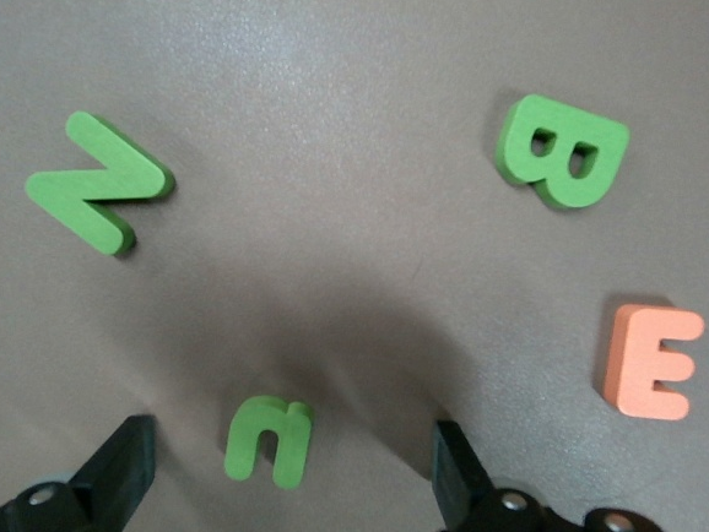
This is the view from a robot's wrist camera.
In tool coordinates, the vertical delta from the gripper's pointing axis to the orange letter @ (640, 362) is 37 mm up.
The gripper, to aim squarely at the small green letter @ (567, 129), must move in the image up.
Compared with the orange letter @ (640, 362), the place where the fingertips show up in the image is lower.
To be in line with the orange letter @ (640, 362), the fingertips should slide 100 mm right.
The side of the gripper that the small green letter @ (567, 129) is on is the right.
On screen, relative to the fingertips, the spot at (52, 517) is lower.
